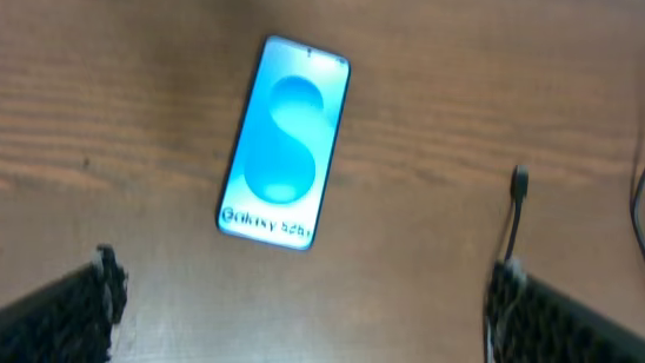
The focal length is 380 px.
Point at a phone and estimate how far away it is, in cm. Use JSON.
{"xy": [273, 192], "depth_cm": 28.9}
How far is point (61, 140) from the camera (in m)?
0.27
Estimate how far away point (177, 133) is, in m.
0.29
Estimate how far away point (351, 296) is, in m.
0.30
